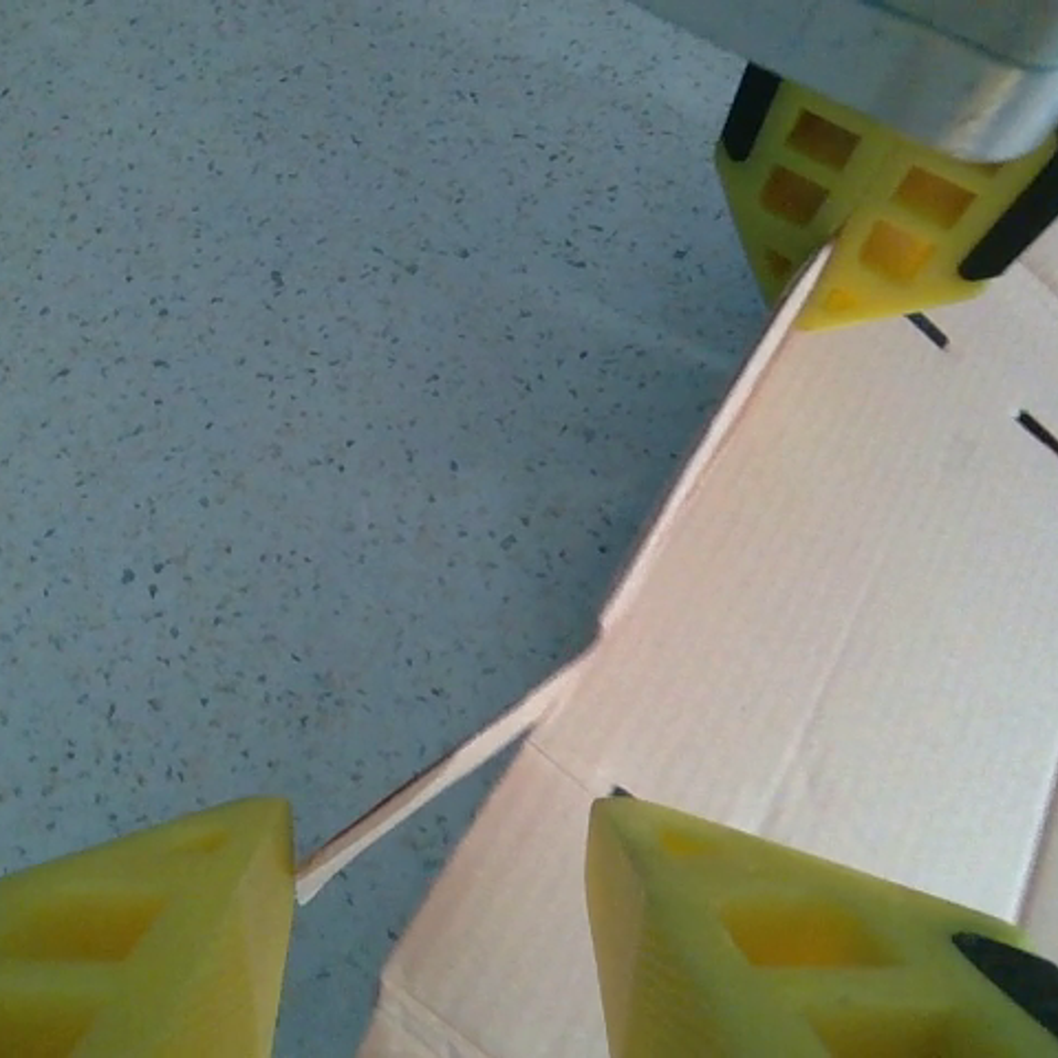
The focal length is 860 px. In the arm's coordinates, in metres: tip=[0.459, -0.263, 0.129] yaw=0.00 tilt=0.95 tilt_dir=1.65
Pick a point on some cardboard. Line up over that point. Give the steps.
Cardboard: pixel (858, 660)
Spot straight below the gripper: (496, 905)
Error right in the picture ~ 0.077 m
Error up in the picture ~ 0.044 m
Picture right, in the arm's axes = (cos(yaw), sin(yaw)) = (cos(0.00), sin(0.00)) = (1.000, 0.000)
Picture up, in the arm's axes = (-sin(yaw), cos(yaw)) = (0.000, 1.000)
Move = error right * picture right + error up * picture up = 0.077 * (1.000, 0.000) + 0.044 * (0.000, 1.000) = (0.077, 0.044) m
Goal = tip + move = (0.459, -0.263) + (0.077, 0.044) = (0.536, -0.219) m
Distance to move = sqrt(0.077**2 + 0.044**2) = 0.089 m
Lined up before moving (within 0.02 m)? 0.089 >= 0.02, so no
